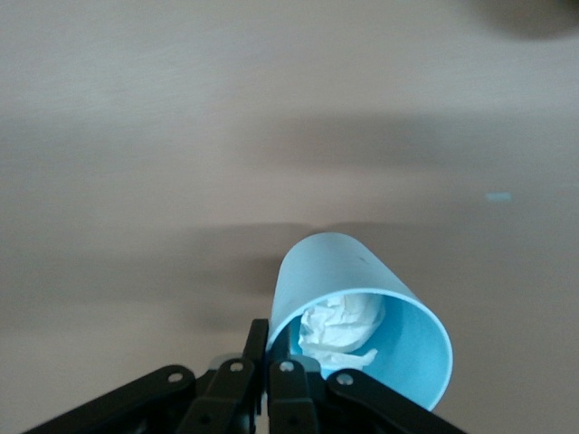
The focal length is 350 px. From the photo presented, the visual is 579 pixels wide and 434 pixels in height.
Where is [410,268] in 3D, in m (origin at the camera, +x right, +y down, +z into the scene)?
(0.082, 0.033, 0.245)

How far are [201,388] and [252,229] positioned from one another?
0.129 m

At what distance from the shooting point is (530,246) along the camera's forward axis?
0.798 ft

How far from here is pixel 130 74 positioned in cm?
20.2

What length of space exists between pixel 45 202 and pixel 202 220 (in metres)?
0.100

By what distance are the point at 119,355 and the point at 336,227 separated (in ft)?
0.607

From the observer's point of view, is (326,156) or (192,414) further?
(326,156)

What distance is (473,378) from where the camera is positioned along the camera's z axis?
275 mm

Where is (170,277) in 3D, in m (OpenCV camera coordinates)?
(-0.083, 0.039, 0.240)

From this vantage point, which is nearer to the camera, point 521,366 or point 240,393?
point 240,393

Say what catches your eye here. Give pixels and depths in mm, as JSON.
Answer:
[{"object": "cup", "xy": [353, 271], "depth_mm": 153}]

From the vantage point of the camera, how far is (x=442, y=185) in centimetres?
22.8

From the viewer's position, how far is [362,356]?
177 mm

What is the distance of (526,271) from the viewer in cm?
24.9

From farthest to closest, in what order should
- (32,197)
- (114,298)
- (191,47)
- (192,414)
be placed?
(114,298), (32,197), (191,47), (192,414)

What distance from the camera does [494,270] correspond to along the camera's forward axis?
248 mm

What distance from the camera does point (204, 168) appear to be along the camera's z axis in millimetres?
220

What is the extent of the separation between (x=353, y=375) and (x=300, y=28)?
0.597ft
